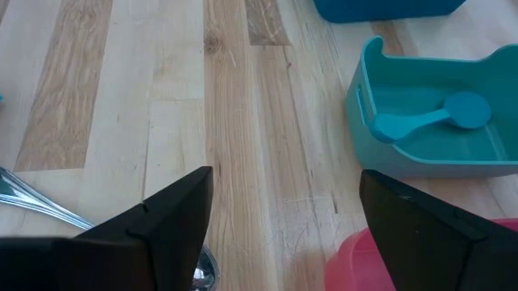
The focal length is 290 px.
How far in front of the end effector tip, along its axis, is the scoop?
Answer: 15.0cm
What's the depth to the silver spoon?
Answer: 19.5cm
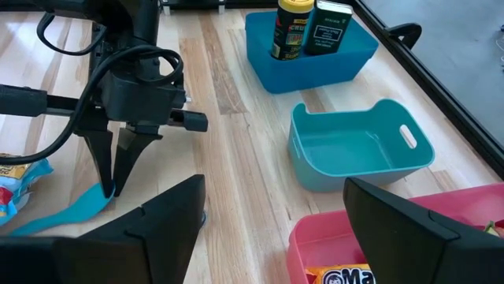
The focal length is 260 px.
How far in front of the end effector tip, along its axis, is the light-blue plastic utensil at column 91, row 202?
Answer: 12.7cm
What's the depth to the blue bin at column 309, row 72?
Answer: 37.9cm
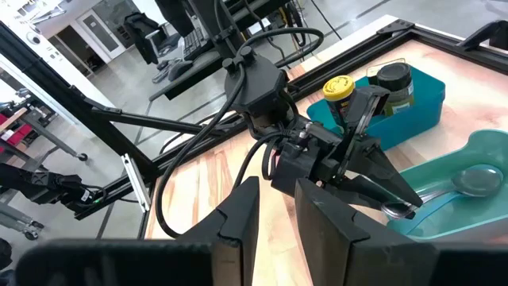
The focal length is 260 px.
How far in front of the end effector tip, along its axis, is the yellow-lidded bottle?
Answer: 31.0cm
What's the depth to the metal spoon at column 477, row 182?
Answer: 29.4cm
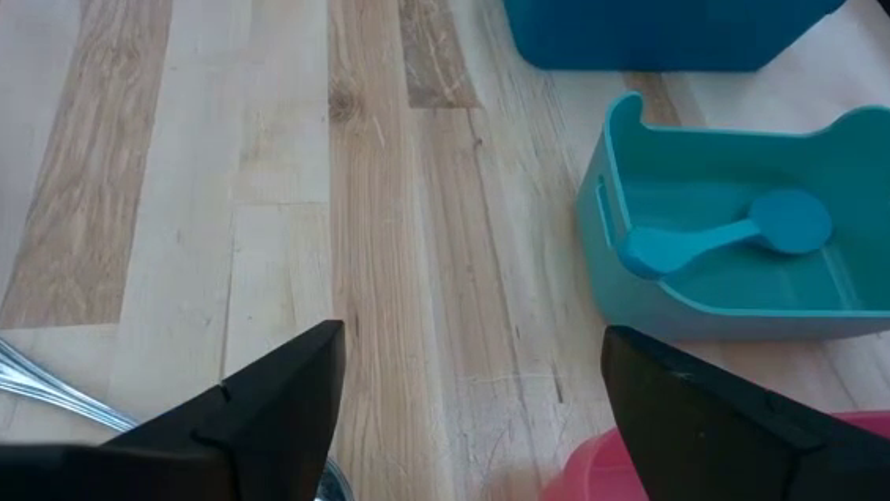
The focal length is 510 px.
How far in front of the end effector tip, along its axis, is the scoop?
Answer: 15.0cm
